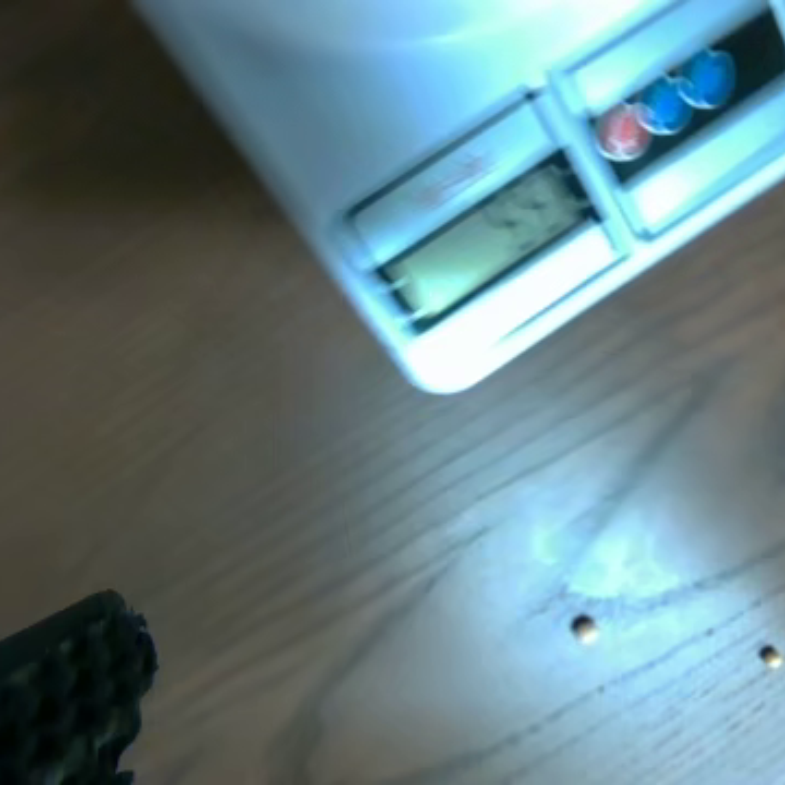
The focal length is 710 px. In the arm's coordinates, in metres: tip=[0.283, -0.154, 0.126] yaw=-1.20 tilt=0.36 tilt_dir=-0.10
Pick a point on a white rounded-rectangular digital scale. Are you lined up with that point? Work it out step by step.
White rounded-rectangular digital scale: at (498, 145)
Spot straight below the gripper: (412, 437)
Offset right in the image ≈ 0.022 m
Offset up in the image ≈ 0.088 m
Image right, in the arm's axes = (cos(yaw), sin(yaw)) = (cos(-1.20), sin(-1.20)) = (0.362, -0.932)
Image up, in the arm's axes = (-sin(yaw), cos(yaw)) = (0.932, 0.362)
Move = offset right * image right + offset up * image up = 0.022 * (0.362, -0.932) + 0.088 * (0.932, 0.362) = (0.090, 0.011) m
Goal = tip + move = (0.283, -0.154) + (0.090, 0.011) = (0.373, -0.143) m
Distance to move = sqrt(0.090^2 + 0.011^2) = 0.091 m
Lined up (within 0.02 m)? 0.091 >= 0.02, so no
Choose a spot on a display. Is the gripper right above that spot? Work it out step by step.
Display: at (533, 210)
Spot straight below the gripper: (412, 437)
Offset right in the image ≈ 0.034 m
Offset up in the image ≈ 0.071 m
Image right, in the arm's axes = (cos(yaw), sin(yaw)) = (cos(-1.20), sin(-1.20)) = (0.362, -0.932)
Image up, in the arm's axes = (-sin(yaw), cos(yaw)) = (0.932, 0.362)
Move = offset right * image right + offset up * image up = 0.034 * (0.362, -0.932) + 0.071 * (0.932, 0.362) = (0.078, -0.006) m
Goal = tip + move = (0.283, -0.154) + (0.078, -0.006) = (0.361, -0.160) m
Distance to move = sqrt(0.078^2 + (-0.006)^2) = 0.078 m
Lined up (within 0.02 m)? 0.078 >= 0.02, so no
